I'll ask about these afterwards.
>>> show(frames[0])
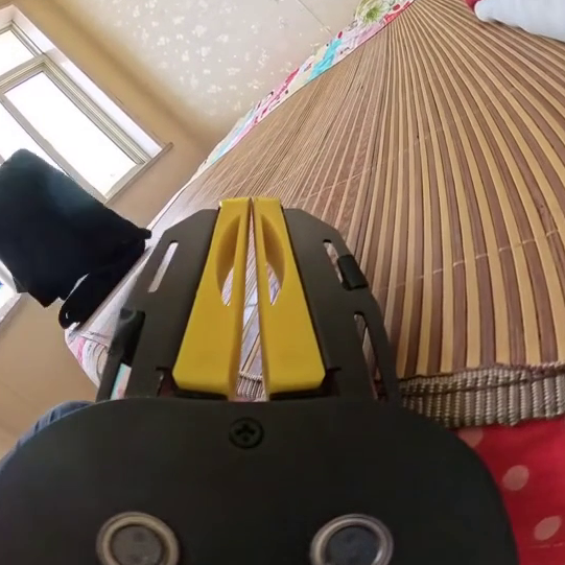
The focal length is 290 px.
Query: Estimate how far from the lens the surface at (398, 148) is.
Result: 18.3 centimetres
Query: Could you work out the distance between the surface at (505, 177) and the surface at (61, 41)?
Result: 278.1 centimetres
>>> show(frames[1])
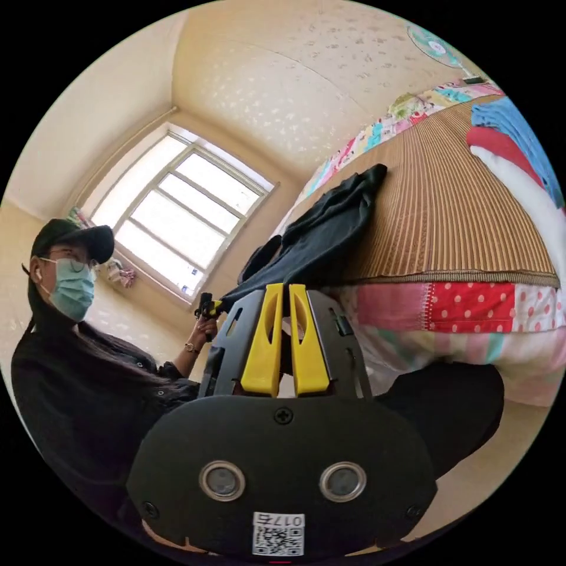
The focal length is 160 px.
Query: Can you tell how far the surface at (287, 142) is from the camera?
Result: 147.7 centimetres
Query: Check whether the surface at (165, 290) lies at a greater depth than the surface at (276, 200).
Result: No
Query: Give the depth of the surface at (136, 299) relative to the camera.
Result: 129.1 centimetres
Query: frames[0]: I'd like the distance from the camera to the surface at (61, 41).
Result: 127.7 centimetres
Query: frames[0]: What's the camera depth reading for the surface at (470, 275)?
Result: 9.2 centimetres
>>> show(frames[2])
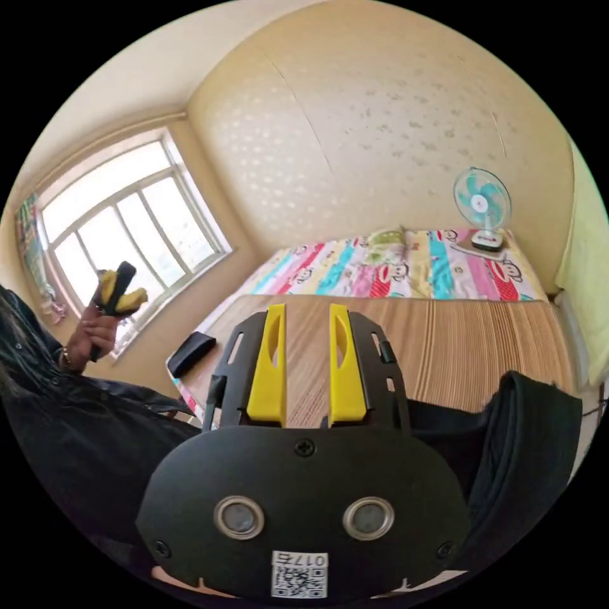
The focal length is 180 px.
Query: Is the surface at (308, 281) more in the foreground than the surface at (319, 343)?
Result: No
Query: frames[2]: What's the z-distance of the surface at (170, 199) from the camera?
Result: 149.3 centimetres
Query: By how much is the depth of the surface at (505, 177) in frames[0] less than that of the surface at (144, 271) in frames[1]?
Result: 131.7 centimetres
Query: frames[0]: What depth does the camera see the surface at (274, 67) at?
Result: 138.6 centimetres
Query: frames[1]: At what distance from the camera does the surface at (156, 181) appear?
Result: 146.0 centimetres
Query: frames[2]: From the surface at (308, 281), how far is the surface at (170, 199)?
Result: 197.1 centimetres
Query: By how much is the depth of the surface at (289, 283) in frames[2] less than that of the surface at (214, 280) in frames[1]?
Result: 34.7 centimetres
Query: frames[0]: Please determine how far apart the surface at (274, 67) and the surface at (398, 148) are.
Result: 166.7 centimetres
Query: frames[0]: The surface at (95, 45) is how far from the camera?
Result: 146.0 centimetres
